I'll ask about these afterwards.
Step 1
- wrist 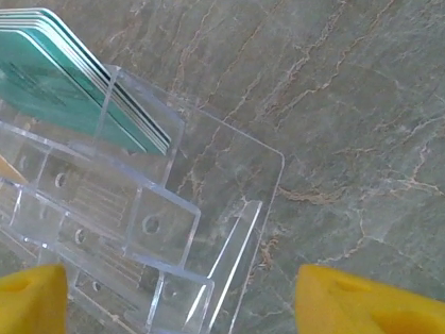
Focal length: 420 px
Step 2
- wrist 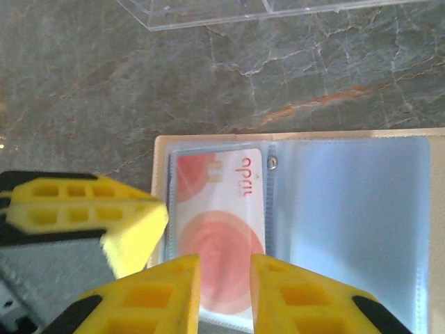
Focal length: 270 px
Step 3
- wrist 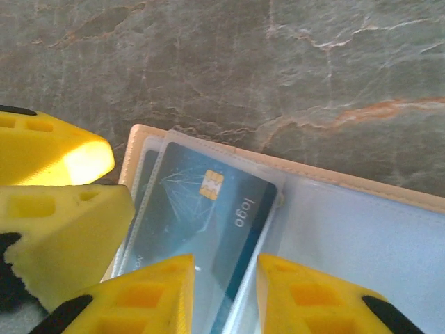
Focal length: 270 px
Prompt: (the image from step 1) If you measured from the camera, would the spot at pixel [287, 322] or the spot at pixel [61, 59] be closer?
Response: the spot at pixel [61, 59]

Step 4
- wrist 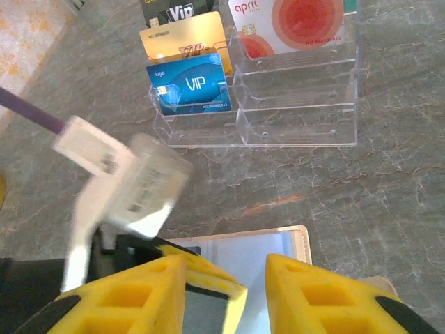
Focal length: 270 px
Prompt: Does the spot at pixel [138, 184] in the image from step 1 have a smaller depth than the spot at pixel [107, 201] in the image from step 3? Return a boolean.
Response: false

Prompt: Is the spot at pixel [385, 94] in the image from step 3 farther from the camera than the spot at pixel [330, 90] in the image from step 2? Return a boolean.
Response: false

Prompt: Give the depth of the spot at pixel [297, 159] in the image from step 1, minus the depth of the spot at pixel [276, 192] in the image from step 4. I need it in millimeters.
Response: -56 mm

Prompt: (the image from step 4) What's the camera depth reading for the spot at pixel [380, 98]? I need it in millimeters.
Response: ~231 mm

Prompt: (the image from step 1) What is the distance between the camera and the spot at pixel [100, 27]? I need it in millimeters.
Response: ~274 mm

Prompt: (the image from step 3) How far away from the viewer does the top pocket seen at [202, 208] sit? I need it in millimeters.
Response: ~113 mm

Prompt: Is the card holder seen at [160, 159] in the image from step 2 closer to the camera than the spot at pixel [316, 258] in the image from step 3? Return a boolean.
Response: false

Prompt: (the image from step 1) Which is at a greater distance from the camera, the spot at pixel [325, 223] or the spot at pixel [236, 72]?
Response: the spot at pixel [236, 72]

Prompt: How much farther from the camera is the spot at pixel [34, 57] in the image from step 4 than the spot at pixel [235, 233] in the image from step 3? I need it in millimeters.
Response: 545 mm

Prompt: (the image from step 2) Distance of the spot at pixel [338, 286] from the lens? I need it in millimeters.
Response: ~68 mm

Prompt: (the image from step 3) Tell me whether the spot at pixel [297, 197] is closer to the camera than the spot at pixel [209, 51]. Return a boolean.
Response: true

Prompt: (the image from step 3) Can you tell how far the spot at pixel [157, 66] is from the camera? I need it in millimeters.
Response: ~146 mm

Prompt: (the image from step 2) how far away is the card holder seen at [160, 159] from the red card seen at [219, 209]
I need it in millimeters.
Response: ~58 mm

